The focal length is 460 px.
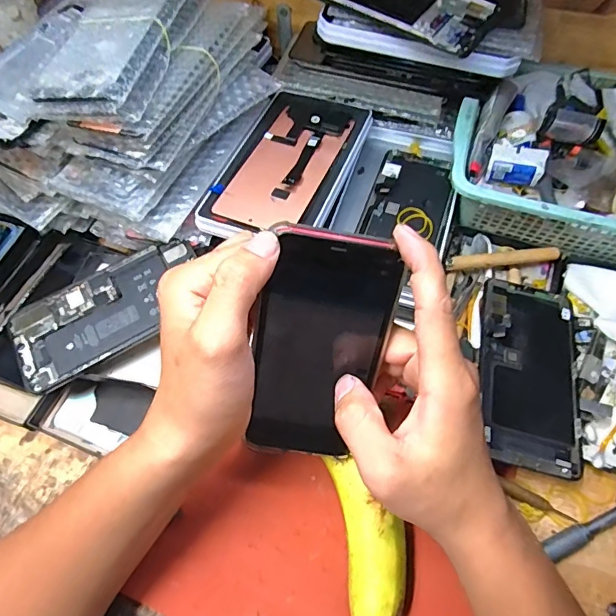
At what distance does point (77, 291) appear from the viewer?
37.1cm

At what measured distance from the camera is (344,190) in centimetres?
41.5

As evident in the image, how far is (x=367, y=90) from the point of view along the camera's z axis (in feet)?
1.466

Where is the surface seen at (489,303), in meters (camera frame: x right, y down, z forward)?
(0.149, -0.004, 0.375)

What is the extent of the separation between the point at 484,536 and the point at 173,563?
0.671ft

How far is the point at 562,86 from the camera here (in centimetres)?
43.5

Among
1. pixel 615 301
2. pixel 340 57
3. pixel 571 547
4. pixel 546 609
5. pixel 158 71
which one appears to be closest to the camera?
pixel 546 609

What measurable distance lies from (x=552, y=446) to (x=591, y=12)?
37.1 cm

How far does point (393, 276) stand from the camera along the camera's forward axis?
24.3 cm

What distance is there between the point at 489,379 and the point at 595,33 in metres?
0.332

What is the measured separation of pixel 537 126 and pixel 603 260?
0.141 m

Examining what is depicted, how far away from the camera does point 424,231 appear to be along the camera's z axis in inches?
16.00

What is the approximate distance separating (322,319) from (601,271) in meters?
0.285

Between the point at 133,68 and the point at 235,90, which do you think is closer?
the point at 133,68

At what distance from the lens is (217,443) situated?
24.0 centimetres

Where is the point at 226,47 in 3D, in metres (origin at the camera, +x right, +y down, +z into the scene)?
(-0.067, -0.213, 0.375)

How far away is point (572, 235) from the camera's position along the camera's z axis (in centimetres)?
38.8

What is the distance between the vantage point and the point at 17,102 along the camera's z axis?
31.6 centimetres

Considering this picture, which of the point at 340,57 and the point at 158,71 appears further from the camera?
the point at 340,57

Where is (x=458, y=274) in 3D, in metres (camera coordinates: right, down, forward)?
(0.135, -0.030, 0.412)

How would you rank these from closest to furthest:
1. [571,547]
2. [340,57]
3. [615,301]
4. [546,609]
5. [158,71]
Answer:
[546,609] → [571,547] → [158,71] → [615,301] → [340,57]

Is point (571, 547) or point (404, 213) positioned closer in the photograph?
point (571, 547)

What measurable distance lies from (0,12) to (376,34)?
41.1 cm
